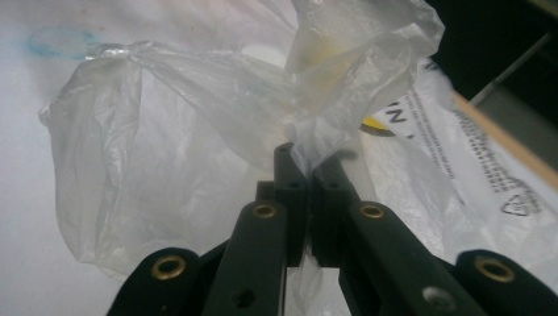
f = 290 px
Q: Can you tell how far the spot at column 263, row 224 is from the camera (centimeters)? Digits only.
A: 6.8
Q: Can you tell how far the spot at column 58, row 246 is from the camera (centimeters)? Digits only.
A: 14.5
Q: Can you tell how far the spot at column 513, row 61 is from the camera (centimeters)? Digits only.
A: 127.2
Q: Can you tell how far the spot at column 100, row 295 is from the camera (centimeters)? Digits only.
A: 13.8
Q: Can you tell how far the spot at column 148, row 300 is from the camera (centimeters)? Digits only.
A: 5.0
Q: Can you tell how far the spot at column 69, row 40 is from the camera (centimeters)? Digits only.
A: 23.4
